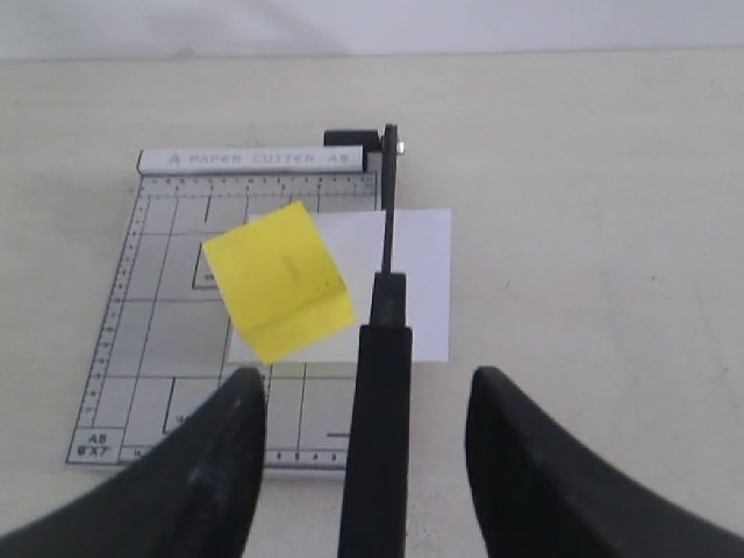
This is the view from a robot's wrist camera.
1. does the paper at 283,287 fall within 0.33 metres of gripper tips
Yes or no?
Yes.
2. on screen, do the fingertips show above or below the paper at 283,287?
Below.
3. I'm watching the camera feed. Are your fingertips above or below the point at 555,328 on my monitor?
Below.
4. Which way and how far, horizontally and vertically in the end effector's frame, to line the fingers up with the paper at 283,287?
0.043 metres left; 0.048 metres down.
